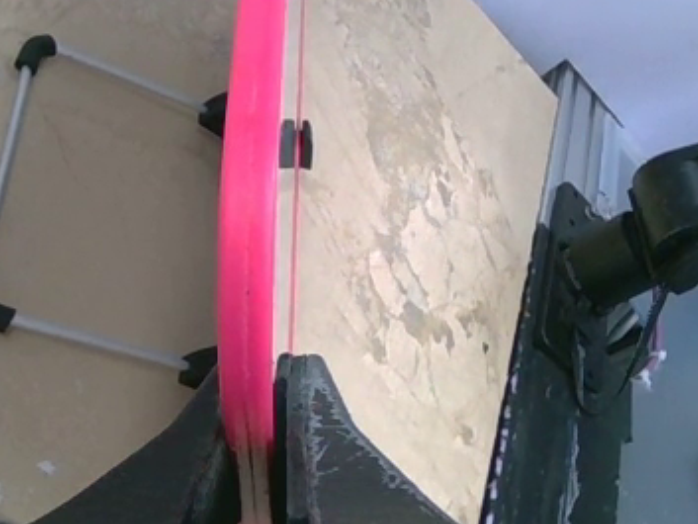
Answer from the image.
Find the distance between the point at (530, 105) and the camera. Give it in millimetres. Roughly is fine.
~804mm
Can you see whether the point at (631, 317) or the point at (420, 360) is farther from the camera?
the point at (631, 317)
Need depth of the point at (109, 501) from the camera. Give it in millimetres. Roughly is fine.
~82mm
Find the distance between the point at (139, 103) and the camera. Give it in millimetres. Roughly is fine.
~443mm
